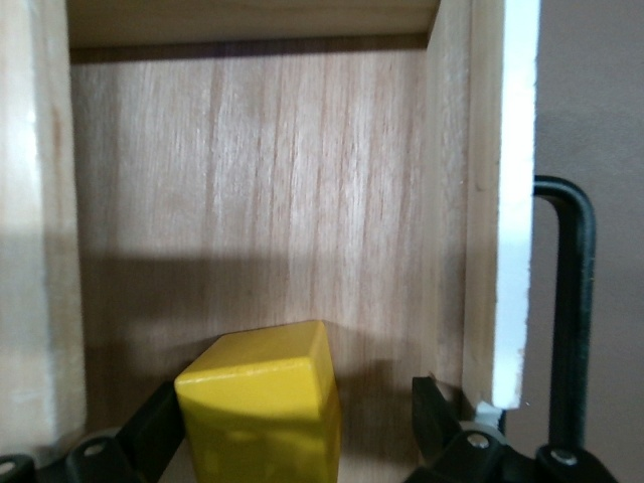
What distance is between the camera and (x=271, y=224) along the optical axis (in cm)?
17.6

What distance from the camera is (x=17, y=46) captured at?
0.310ft

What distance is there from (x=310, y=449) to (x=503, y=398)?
0.210ft

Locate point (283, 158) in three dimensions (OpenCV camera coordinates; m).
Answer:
(-0.018, -0.038, 0.173)

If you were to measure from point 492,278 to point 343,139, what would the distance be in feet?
0.30

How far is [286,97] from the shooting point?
171 mm

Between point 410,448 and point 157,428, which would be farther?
point 410,448

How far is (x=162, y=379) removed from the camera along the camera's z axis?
7.26 inches

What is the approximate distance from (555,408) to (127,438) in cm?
14.6

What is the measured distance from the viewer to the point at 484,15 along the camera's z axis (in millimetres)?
112

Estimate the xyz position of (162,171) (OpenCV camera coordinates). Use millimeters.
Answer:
(-74, -33, 178)

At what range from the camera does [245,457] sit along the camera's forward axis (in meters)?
0.13

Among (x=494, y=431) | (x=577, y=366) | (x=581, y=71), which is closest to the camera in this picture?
(x=494, y=431)

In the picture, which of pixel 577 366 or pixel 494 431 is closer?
pixel 494 431

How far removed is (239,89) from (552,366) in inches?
6.70

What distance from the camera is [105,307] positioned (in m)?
0.18

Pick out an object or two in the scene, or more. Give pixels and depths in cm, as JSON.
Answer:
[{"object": "black metal handle", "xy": [570, 303], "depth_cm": 13.4}]

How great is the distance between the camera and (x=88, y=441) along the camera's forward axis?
10.4cm
